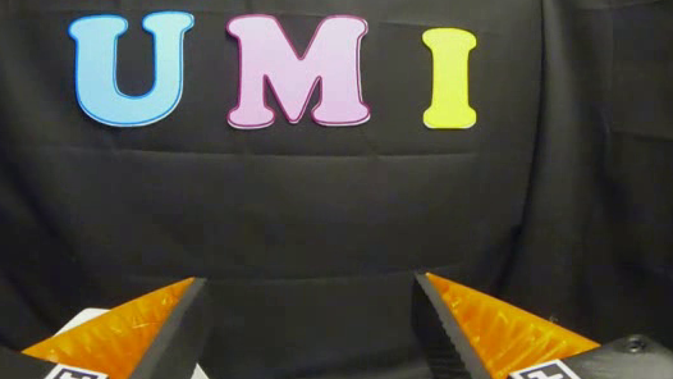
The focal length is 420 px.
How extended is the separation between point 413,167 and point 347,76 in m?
0.318

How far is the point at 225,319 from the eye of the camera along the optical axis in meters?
1.074

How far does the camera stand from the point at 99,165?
917 mm

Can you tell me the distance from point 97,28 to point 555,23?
1292 millimetres

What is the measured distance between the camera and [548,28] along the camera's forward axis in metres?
1.060

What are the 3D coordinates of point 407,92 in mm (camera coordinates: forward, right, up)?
(1039, 185, 279)

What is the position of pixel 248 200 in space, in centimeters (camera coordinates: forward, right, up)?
(100.4, -21.1, -3.5)

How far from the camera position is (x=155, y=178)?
950 millimetres

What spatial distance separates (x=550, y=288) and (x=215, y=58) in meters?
1.189

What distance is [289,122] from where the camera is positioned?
992 millimetres

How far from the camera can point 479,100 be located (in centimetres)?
108.1

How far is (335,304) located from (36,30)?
3.837 ft

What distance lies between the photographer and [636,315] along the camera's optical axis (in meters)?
0.818

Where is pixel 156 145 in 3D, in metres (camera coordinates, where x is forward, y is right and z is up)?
(0.936, -0.430, 0.108)

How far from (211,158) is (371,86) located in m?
0.445

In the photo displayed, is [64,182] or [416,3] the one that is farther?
[416,3]

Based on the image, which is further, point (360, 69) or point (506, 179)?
point (506, 179)

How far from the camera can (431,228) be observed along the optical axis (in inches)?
44.22

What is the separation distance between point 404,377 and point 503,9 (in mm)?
1373

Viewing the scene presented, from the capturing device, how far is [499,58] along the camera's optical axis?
3.509ft
